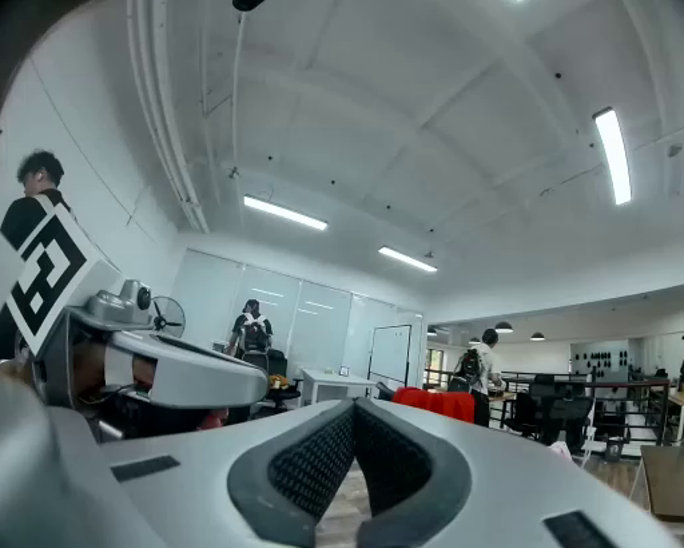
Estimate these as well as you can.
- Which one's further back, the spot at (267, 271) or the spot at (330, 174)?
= spot at (267, 271)
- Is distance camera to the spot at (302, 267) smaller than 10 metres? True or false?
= True
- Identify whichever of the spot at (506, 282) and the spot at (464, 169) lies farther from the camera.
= spot at (506, 282)
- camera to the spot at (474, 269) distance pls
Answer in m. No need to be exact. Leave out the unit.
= 4.2
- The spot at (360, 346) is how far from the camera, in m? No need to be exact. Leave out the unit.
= 4.2
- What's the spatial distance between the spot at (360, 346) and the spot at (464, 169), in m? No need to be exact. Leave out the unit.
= 3.9
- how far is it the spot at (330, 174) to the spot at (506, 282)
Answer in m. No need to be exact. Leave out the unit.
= 4.0
